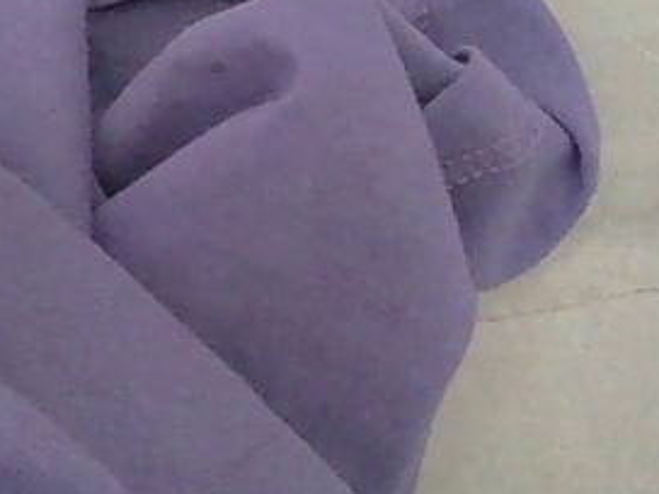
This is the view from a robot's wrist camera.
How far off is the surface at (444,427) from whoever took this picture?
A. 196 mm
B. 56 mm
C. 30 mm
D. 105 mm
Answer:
A
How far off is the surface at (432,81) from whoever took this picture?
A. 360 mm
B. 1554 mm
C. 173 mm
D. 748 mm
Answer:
C
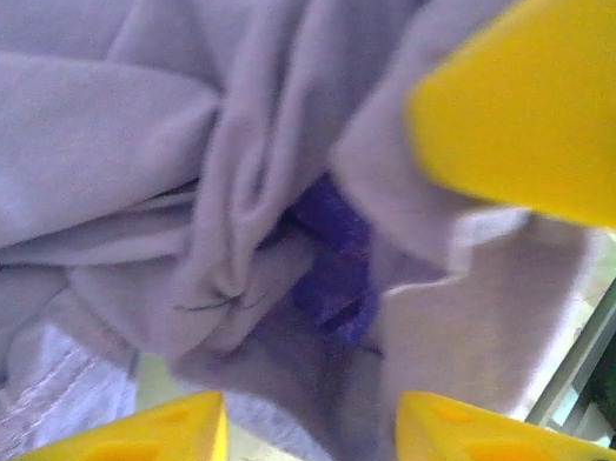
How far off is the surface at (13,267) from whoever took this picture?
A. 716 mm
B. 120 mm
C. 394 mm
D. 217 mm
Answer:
B
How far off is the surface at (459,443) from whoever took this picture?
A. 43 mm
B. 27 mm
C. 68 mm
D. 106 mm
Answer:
C
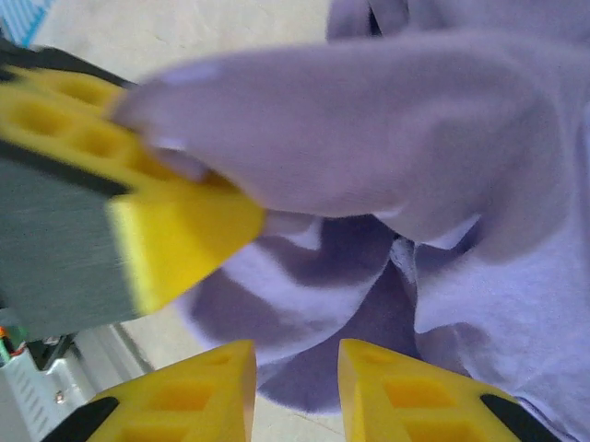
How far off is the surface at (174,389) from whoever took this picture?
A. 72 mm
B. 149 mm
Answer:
A
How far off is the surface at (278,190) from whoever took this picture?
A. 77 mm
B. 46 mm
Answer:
A
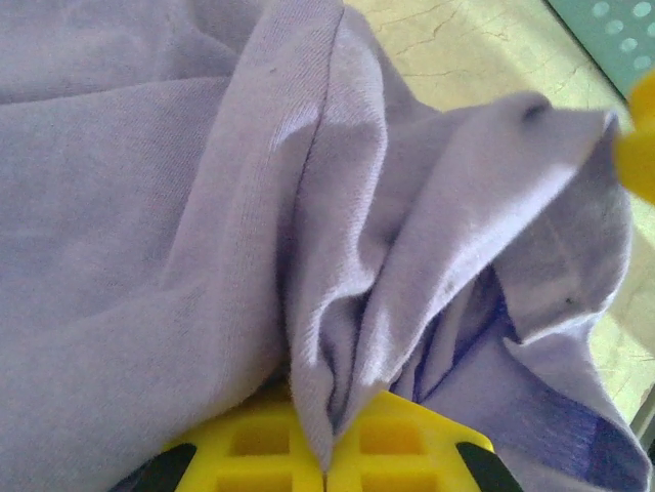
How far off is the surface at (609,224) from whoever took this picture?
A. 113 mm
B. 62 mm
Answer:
A
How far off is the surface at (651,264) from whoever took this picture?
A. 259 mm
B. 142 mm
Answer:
A
